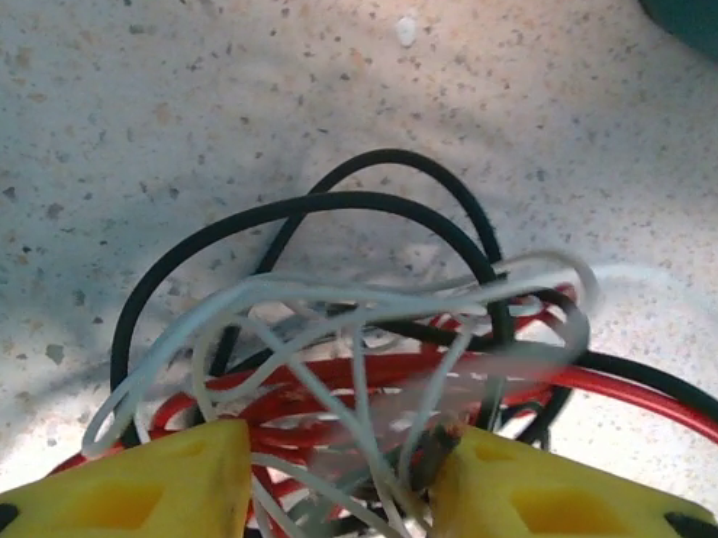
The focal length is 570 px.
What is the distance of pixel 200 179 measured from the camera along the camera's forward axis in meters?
0.123

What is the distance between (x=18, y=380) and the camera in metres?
0.108

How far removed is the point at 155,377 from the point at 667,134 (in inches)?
8.83

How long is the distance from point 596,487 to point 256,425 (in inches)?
2.53

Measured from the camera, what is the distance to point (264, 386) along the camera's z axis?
0.384 feet

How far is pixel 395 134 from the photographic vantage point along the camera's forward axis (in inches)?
6.04

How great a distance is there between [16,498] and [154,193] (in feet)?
0.224

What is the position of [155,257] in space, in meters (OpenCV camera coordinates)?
(-0.044, -0.003, 0.120)

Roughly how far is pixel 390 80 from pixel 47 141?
0.283 ft

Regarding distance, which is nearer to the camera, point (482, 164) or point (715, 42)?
point (482, 164)

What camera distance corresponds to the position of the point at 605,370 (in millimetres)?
106

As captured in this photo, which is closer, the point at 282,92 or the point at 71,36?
the point at 71,36

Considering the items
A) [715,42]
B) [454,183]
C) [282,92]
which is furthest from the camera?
[715,42]

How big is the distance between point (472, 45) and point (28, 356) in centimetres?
14.1

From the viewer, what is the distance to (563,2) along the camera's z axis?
0.186m

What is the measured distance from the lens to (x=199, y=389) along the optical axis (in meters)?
0.117

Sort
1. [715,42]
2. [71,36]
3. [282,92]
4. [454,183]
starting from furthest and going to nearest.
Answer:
[715,42], [454,183], [282,92], [71,36]

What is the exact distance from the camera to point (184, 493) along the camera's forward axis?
0.067 meters

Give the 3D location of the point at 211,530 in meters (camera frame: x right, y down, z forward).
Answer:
(-0.017, 0.030, 0.065)

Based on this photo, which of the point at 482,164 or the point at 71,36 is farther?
the point at 482,164

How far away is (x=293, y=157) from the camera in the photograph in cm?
13.6

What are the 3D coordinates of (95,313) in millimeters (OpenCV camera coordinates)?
(-55, 9, 115)

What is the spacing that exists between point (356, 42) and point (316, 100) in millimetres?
19
